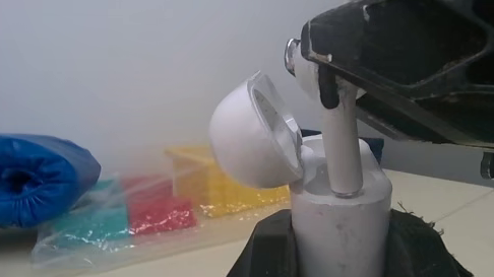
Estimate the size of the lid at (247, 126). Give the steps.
Physical span ≈ 2.0 cm
Opposite edges: (228, 94), (282, 185)
Apparent span = √((282 − 228)² + (185 − 94)²) = 106 px
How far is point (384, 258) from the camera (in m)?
0.081
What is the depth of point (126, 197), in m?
0.457
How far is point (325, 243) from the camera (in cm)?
7.6
